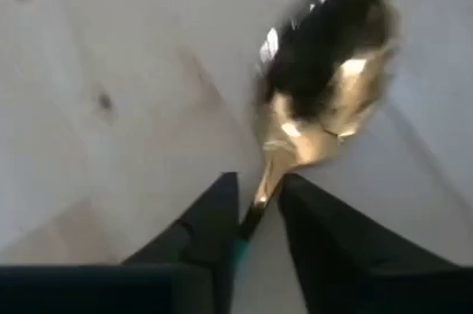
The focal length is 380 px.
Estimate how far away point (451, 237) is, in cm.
9.0
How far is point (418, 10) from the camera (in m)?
0.099
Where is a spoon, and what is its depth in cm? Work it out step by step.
Pixel: (327, 51)
Endpoints: (256, 102), (357, 130)
Size in pixels = √((357 − 256)² + (130 − 102)²) = 105 px
Actual size ≈ 2.7 cm
Depth = focal length × actual size ÷ size in pixels = 380 × 2.7 ÷ 105 = 9.8 cm
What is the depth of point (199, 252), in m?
0.062
